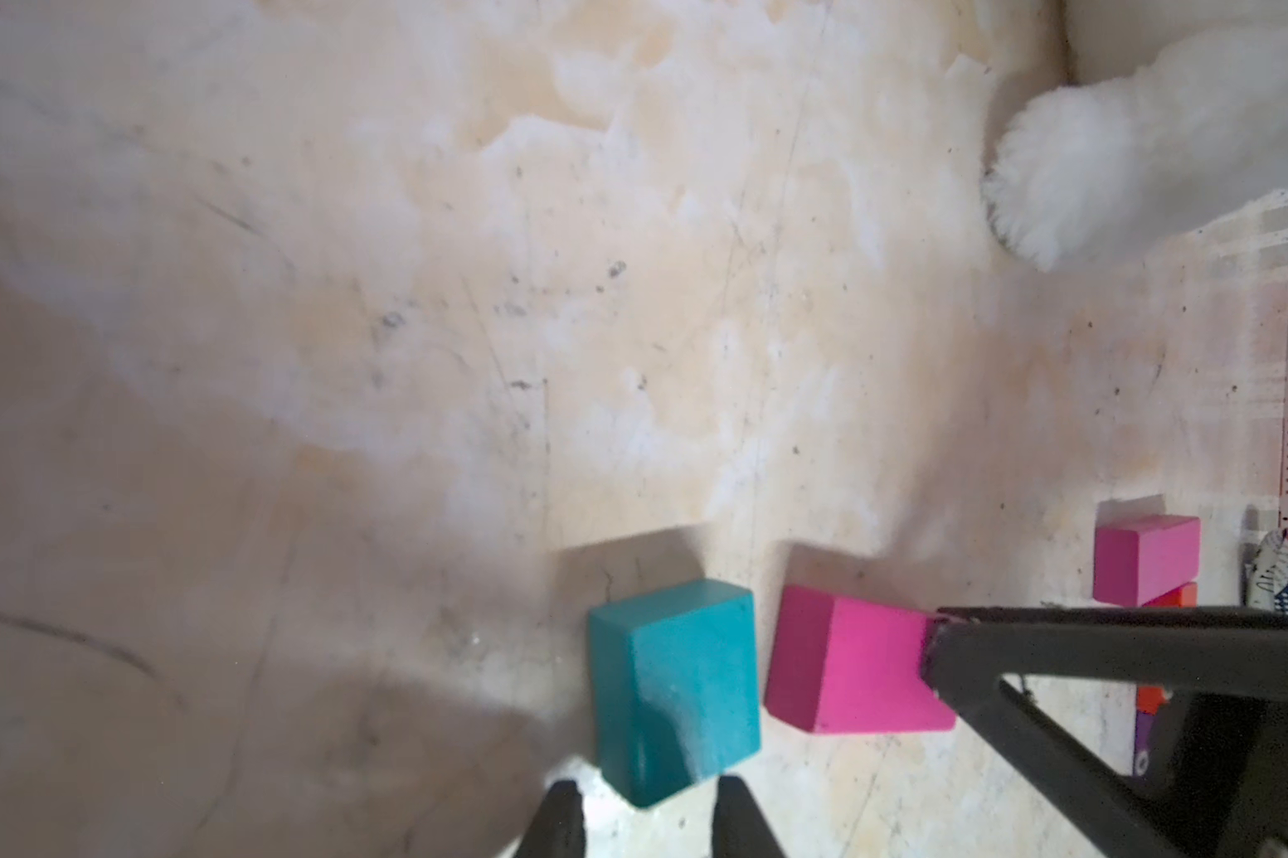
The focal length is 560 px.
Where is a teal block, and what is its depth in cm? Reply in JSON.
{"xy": [670, 640], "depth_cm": 9.6}
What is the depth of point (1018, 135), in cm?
16.7
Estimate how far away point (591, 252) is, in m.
0.099
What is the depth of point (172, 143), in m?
0.068
